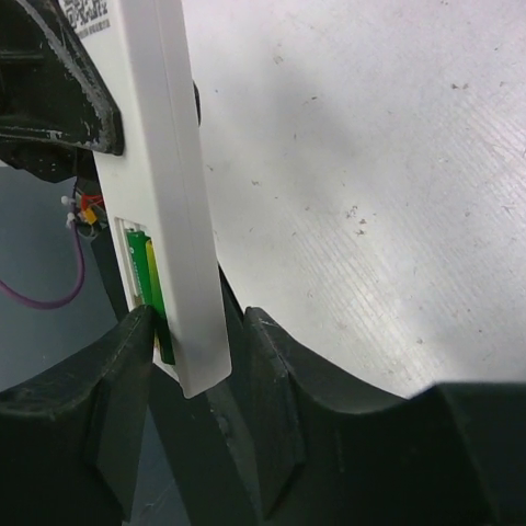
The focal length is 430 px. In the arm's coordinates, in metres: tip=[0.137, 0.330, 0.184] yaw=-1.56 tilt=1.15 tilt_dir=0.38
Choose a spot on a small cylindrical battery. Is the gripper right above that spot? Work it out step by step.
Small cylindrical battery: at (144, 279)
Where the gripper would land: (197, 315)
Error right in the picture: about -0.008 m
Error up in the picture: about 0.011 m
Picture right, in the arm's axes = (cos(yaw), sin(yaw)) = (cos(-1.56), sin(-1.56)) = (0.011, -1.000)
Picture up, in the arm's axes = (-sin(yaw), cos(yaw)) = (1.000, 0.011)
Move = error right * picture right + error up * picture up = -0.008 * (0.011, -1.000) + 0.011 * (1.000, 0.011) = (0.011, 0.008) m
Target = tip + move = (0.137, 0.330) + (0.011, 0.008) = (0.148, 0.338) m
Distance to move = sqrt(0.011^2 + 0.008^2) = 0.014 m
Lined up (within 0.02 m)? 0.014 < 0.02, so yes
